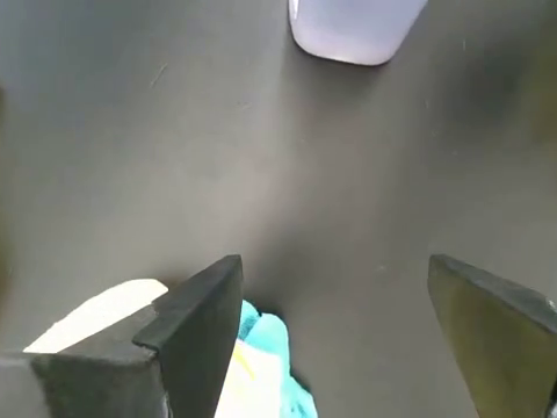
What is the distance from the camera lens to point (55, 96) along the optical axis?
0.913 ft

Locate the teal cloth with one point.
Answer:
[265, 347]

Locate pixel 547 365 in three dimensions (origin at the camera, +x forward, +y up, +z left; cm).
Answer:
(5.9, -2.6, -4.4)

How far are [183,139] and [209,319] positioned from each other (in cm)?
21.5

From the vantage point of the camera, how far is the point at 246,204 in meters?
0.271

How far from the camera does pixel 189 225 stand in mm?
270

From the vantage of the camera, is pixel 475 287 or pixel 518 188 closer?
pixel 475 287

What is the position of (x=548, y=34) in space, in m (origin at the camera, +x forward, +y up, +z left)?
(0.284, 0.139, -0.214)

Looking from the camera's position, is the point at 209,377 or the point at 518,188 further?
the point at 518,188

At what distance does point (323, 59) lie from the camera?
0.921 ft

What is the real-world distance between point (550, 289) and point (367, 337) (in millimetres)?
143

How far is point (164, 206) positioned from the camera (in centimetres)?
27.1

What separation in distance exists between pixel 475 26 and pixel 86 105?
0.300 meters

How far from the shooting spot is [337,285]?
266 mm

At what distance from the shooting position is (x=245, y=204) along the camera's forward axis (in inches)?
10.67

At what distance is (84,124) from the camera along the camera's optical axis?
27.6cm

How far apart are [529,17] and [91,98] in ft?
1.121
